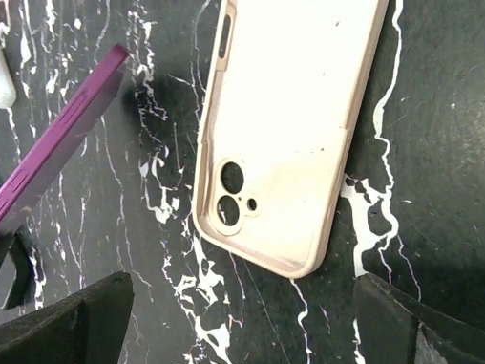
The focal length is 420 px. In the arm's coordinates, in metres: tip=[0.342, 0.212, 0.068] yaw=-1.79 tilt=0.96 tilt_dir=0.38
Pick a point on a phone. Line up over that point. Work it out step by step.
Phone: at (28, 183)
Going straight down, the gripper lands at: (307, 262)
Error right in the image ≈ -0.098 m
Error up in the image ≈ 0.036 m
Image right, in the arm's axes = (cos(yaw), sin(yaw)) = (cos(-1.79), sin(-1.79)) = (-0.217, -0.976)
Image up, in the arm's axes = (-sin(yaw), cos(yaw)) = (0.976, -0.217)
Move = error right × image right + error up × image up = -0.098 × (-0.217, -0.976) + 0.036 × (0.976, -0.217) = (0.056, 0.088) m
Goal = tip + move = (0.342, 0.212) + (0.056, 0.088) = (0.398, 0.300) m
Distance to move = √(0.056² + 0.088²) = 0.104 m
Already lined up (within 0.02 m)? 0.104 ≥ 0.02, so no
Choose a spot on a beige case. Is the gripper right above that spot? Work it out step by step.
Beige case: at (294, 45)
Going straight down, the gripper lands at: (307, 262)
Error right in the image ≈ -0.008 m
Error up in the image ≈ 0.094 m
Image right, in the arm's axes = (cos(yaw), sin(yaw)) = (cos(-1.79), sin(-1.79)) = (-0.217, -0.976)
Image up, in the arm's axes = (-sin(yaw), cos(yaw)) = (0.976, -0.217)
Move = error right × image right + error up × image up = -0.008 × (-0.217, -0.976) + 0.094 × (0.976, -0.217) = (0.093, -0.013) m
Goal = tip + move = (0.342, 0.212) + (0.093, -0.013) = (0.435, 0.199) m
Distance to move = √(0.093² + (-0.013)²) = 0.094 m
Lined up (within 0.02 m)? 0.094 ≥ 0.02, so no
